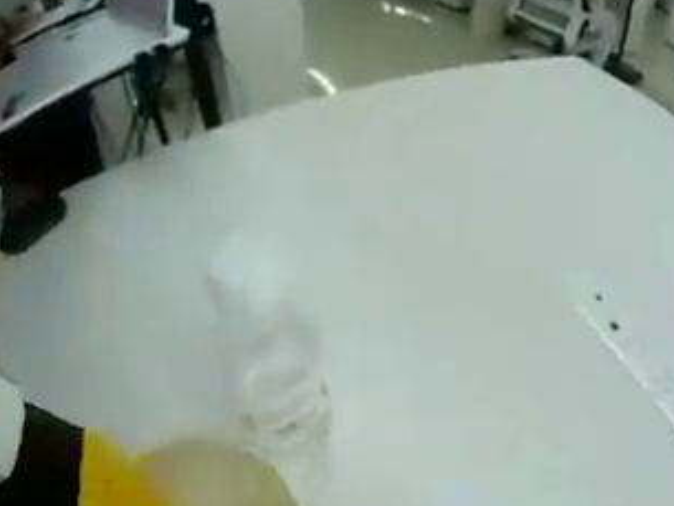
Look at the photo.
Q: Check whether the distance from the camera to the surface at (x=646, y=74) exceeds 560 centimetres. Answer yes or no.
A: No.
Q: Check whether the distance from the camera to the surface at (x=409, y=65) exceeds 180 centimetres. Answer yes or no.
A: Yes.
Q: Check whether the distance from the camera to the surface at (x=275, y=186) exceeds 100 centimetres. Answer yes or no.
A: No.
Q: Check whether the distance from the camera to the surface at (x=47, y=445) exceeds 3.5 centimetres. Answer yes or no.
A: Yes.
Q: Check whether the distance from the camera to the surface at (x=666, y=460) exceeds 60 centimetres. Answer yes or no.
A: No.
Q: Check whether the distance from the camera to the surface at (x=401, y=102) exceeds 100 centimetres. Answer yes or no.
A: No.
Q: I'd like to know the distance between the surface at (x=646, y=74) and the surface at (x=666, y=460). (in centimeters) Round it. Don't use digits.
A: Three hundred sixty-eight centimetres.
